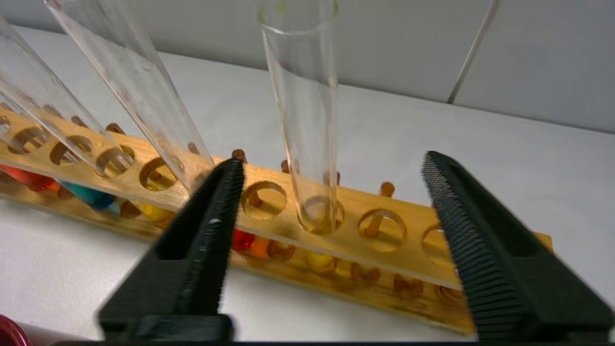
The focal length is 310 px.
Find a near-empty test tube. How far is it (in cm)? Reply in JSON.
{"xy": [99, 23], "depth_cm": 8.1}
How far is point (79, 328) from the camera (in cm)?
20.4
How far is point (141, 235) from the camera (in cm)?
23.1
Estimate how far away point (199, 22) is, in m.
0.336
